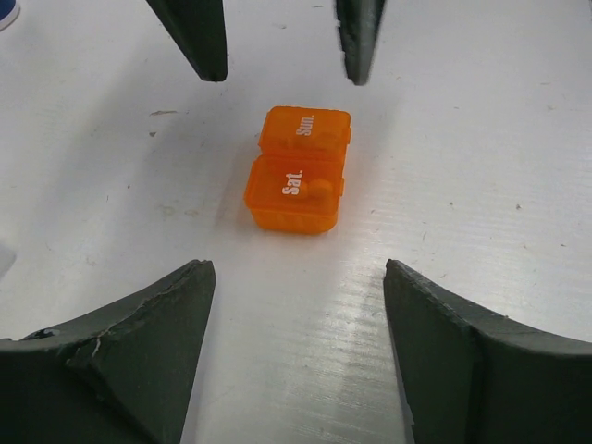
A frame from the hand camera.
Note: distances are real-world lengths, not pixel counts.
Operator: distance from pixel [270, 327] to pixel [504, 166]?
Robot: ~133 mm
Operator: Estimate the camera's range to pixel [504, 166].
Robot: ~173 mm
Operator: What is the depth value of pixel [299, 200]?
Robot: ~148 mm
Operator: What is the distance between the camera and pixel [270, 327]?
Robot: ~148 mm
Operator: In terms of depth, which comes first from the camera: pixel [400, 194] or pixel [261, 363]?
Robot: Pixel [261, 363]
Operator: How much distance separates the camera from pixel [127, 94]?
Robot: ~220 mm
